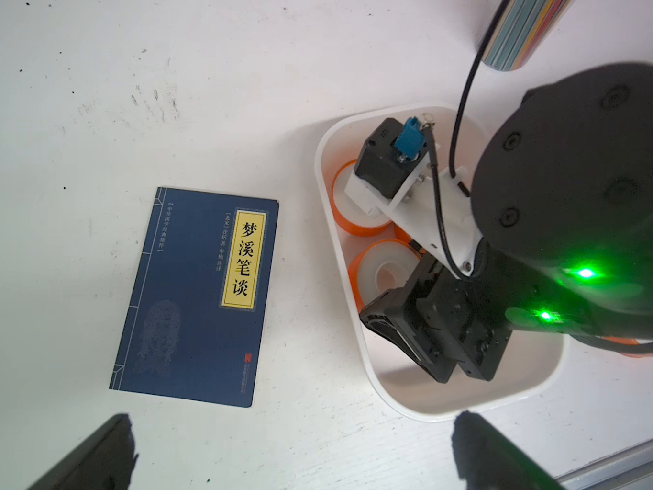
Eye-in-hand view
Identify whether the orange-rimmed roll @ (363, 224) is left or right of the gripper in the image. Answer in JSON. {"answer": "right"}
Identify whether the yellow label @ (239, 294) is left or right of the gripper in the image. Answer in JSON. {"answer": "left"}
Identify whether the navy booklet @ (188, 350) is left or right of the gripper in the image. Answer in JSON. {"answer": "left"}
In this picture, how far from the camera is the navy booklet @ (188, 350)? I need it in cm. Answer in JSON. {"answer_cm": 29}
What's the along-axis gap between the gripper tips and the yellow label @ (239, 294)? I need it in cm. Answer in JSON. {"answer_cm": 19}
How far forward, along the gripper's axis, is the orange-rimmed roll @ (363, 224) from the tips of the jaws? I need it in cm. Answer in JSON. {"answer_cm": 22}
